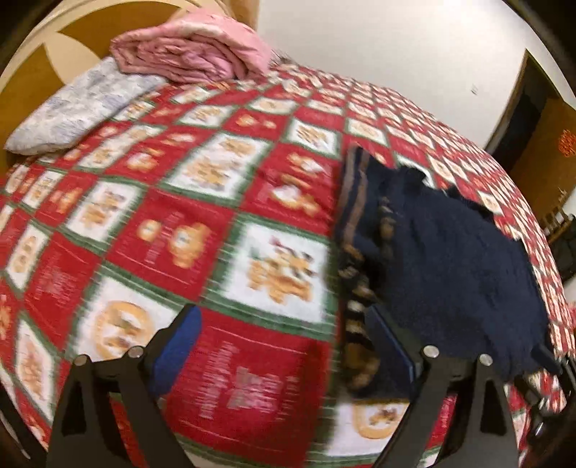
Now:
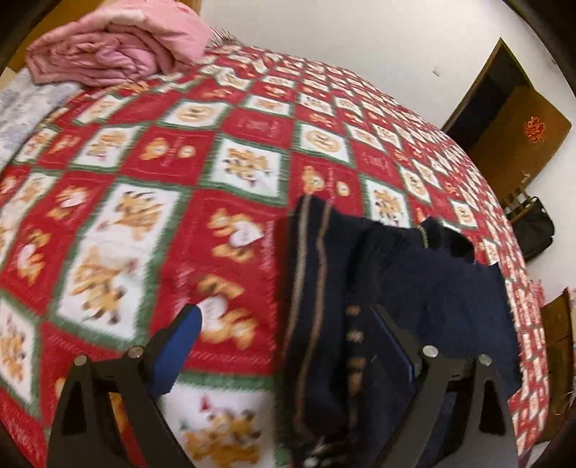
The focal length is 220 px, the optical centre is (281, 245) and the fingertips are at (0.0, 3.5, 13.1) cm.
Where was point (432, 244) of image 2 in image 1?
[451, 196]
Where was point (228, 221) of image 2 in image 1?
[300, 159]
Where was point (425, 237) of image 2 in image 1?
[446, 194]
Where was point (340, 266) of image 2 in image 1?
[375, 184]
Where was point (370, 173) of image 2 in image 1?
[401, 153]
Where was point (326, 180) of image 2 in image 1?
[367, 149]
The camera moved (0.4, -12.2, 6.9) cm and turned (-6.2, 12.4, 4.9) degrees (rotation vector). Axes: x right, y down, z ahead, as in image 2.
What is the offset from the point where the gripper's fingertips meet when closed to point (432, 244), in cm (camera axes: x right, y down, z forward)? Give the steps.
Match in image 1: (451, 196)
Lens distortion: too large to triangulate
Depth: about 24.4 cm
Right of the camera: about 20.2 cm
Down from the camera: about -0.1 cm
Offset = (right, down, depth) - fingertips = (20.2, -0.1, 24.4) - (0.0, 3.5, 13.1) = (20.2, -3.6, 11.3) cm
If I closed now, would that point be between the fingertips? no
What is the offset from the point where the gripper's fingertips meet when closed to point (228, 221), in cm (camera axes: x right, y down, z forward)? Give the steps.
Match in image 1: (300, 159)
Lens distortion: too large to triangulate
Depth: about 19.1 cm
Right of the camera: about -4.7 cm
Down from the camera: about -2.2 cm
Offset = (right, down, depth) - fingertips = (-4.7, -2.2, 19.1) - (0.0, 3.5, 13.1) = (-4.7, -5.7, 6.0) cm
If I closed now, would that point be between the fingertips? no
